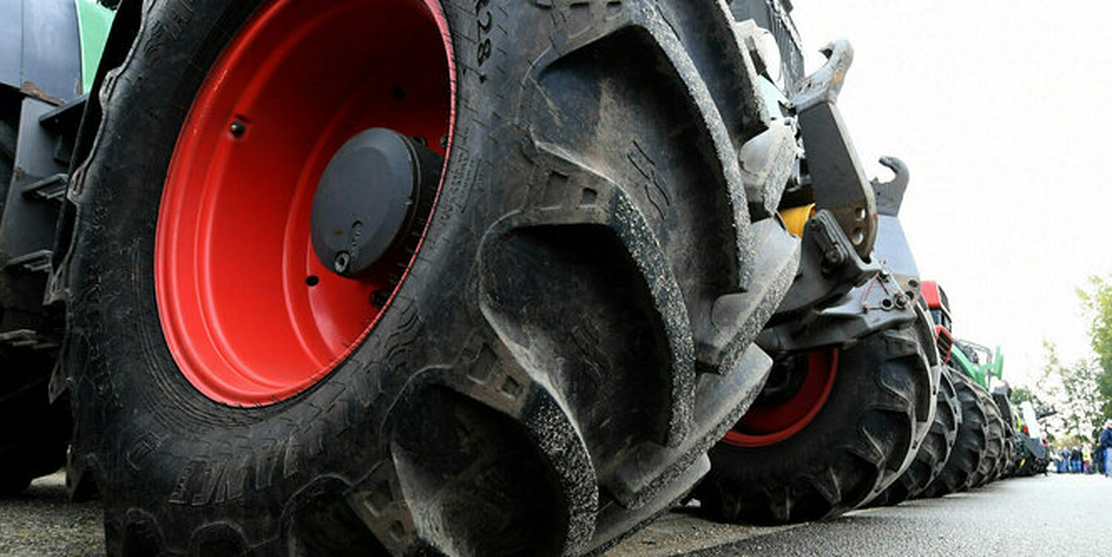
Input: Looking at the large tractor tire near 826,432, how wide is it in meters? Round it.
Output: Close to 0.6 m.
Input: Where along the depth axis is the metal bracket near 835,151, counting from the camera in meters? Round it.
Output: About 3.5 m.
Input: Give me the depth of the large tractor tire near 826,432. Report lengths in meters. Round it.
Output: It's 4.0 m away.
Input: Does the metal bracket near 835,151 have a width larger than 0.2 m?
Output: no
